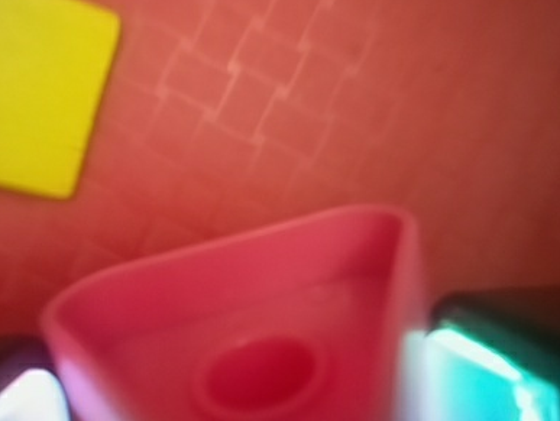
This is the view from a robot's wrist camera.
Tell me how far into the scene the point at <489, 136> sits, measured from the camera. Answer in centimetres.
The depth is 9.1 cm.

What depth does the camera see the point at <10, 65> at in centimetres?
It's roughly 7.1 cm from the lens.

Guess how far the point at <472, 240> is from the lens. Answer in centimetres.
That's 9.2 cm.

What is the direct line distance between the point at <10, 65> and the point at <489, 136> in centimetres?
They're about 8.5 cm apart.

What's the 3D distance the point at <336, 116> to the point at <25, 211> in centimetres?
roughly 5.7 cm

